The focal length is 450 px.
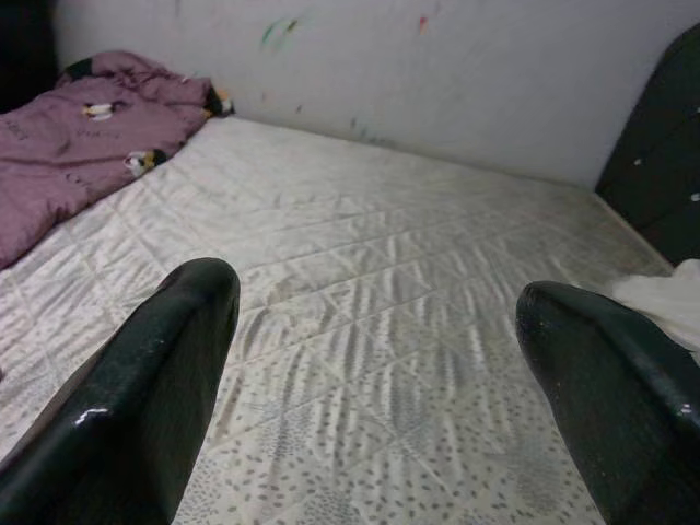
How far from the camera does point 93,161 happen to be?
3.076 feet

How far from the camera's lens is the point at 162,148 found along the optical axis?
107.0cm

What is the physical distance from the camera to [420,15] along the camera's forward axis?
50.58 inches

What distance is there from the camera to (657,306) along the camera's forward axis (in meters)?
0.72

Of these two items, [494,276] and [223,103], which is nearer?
[494,276]

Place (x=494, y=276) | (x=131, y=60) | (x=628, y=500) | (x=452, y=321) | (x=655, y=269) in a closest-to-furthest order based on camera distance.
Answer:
(x=628, y=500) < (x=452, y=321) < (x=494, y=276) < (x=655, y=269) < (x=131, y=60)

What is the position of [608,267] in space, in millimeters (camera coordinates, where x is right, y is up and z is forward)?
(592, -15, 1022)

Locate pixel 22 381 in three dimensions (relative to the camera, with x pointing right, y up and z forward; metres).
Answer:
(-0.374, -0.136, 0.502)

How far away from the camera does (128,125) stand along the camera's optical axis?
1120 millimetres

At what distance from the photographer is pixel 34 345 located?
0.55 metres

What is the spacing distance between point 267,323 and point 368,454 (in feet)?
0.80

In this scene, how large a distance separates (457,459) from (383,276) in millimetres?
370

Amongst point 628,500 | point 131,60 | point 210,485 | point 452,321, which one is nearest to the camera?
point 628,500

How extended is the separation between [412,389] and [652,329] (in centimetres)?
54.8

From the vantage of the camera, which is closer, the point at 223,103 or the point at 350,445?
the point at 350,445

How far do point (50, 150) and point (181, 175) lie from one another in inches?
10.20

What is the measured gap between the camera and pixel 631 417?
6.4 cm

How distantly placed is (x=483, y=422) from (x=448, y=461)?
0.277 feet

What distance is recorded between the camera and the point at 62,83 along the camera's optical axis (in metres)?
1.32

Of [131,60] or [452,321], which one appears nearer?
[452,321]

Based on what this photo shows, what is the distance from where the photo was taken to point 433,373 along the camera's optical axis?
62.7 centimetres

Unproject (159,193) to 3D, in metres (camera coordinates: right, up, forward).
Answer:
(-0.404, 0.142, 0.928)

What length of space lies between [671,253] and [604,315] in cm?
125.8
